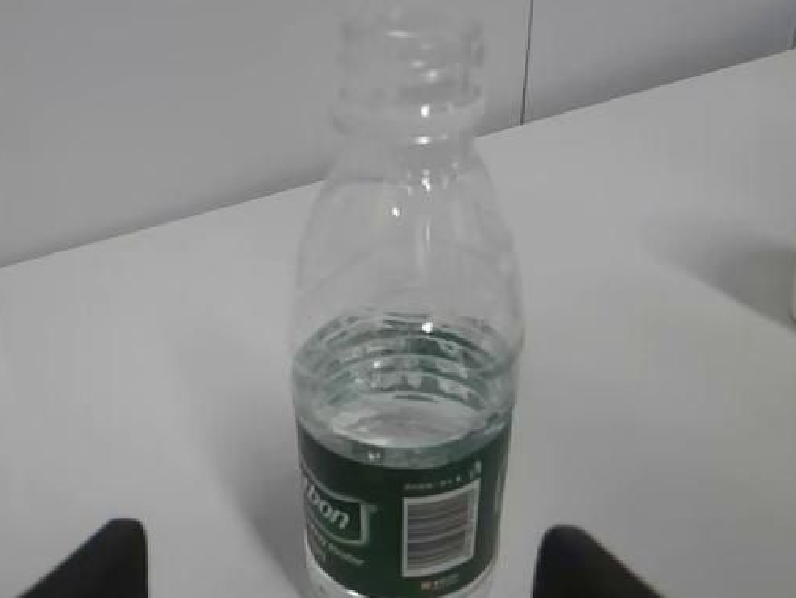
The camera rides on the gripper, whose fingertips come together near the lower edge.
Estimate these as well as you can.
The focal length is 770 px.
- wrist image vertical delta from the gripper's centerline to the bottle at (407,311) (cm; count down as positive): -1.9
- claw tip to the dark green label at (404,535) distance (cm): 8.2
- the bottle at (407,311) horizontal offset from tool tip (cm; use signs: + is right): +1.4
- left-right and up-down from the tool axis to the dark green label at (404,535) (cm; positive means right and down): [+1.5, +3.9]
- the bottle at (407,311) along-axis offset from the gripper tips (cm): 7.5
